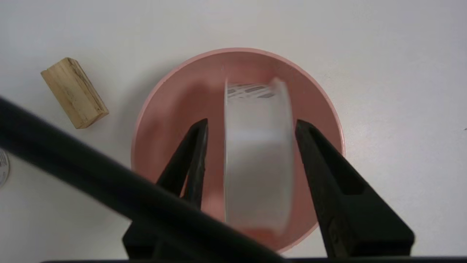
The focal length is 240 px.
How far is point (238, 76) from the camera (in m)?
0.191
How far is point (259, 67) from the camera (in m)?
0.178
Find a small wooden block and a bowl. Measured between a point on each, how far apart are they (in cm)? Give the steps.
Small wooden block: pixel (74, 92), depth ≈ 22.1 cm
Bowl: pixel (175, 95), depth ≈ 18.4 cm
Offset across the image ≈ 10.5 cm
Depth offset = 22.1 - 18.4 = 3.7 cm
Total distance = √(offset across the image² + depth offset²) = √(10.5² + 3.7²) = 11.1 cm
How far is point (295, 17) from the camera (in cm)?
23.7
